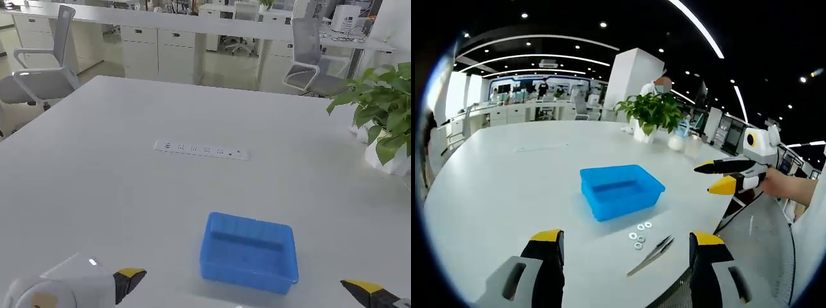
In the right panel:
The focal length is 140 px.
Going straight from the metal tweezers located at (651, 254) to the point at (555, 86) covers five hundred eighty-eight centimetres.
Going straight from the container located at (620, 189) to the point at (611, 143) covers thirty-seven centimetres.
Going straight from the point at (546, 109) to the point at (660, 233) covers four hundred sixty-nine centimetres.
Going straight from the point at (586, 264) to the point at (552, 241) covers thirteen centimetres.
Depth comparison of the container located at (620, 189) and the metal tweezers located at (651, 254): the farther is the container.
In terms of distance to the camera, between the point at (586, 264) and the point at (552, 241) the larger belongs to the point at (586, 264).
